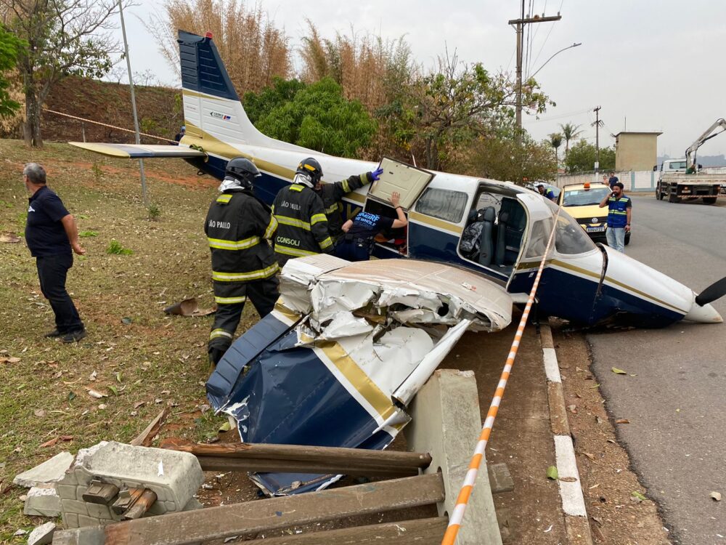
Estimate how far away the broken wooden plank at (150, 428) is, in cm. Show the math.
Opposite edges: (168, 409), (132, 445)
True size ≈ 31.6 cm
Apparent size = sqrt((168 - 132)^2 + (445 - 409)^2) = 51 px
Focal length ≈ 510 px
Distance = focal length * true size / apparent size = 510 * 31.6 / 51 = 316.0 cm
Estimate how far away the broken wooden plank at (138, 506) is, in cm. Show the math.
Opposite edges: (152, 490), (126, 520)
True size ≈ 17.9 cm
Apparent size = sqrt((152 - 126)^2 + (520 - 490)^2) = 40 px
Distance = focal length * true size / apparent size = 510 * 17.9 / 40 = 228.2 cm
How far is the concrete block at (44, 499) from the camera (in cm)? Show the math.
Opposite edges: (24, 501), (59, 501)
True size ≈ 20.2 cm
Apparent size = 59 - 24 = 35 px
Distance = focal length * true size / apparent size = 510 * 20.2 / 35 = 294.3 cm
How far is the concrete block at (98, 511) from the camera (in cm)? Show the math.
Opposite edges: (87, 510), (110, 513)
True size ≈ 11.0 cm
Apparent size = sqrt((110 - 87)^2 + (513 - 510)^2) = 23 px
Distance = focal length * true size / apparent size = 510 * 11.0 / 23 = 243.9 cm
